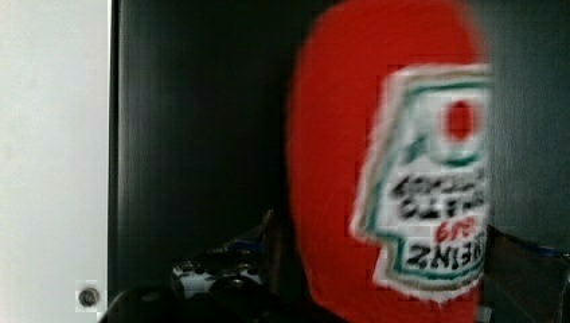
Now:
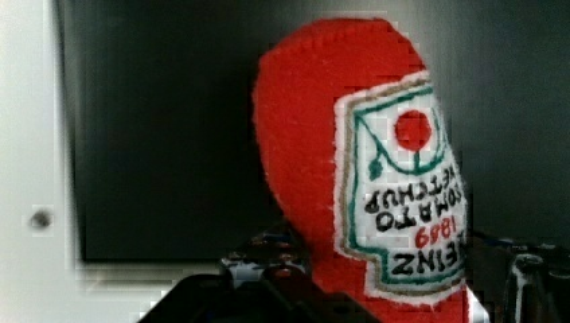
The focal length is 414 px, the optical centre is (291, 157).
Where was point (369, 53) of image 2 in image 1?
moved
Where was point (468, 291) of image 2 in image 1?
moved
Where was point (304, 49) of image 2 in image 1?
moved
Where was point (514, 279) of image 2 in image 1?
on the gripper
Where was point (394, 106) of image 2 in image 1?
moved
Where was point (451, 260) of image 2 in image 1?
moved
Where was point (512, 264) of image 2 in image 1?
on the gripper
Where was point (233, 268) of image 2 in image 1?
on the gripper
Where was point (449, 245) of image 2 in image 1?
moved
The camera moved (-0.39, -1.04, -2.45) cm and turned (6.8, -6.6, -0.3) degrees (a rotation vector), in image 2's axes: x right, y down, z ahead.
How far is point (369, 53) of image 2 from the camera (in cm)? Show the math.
Match in image 1: it moved, so can't triangulate
Depth ≈ 12.3 cm
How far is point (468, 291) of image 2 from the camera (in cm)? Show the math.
Match in image 1: it moved, so can't triangulate
Depth ≈ 14.1 cm
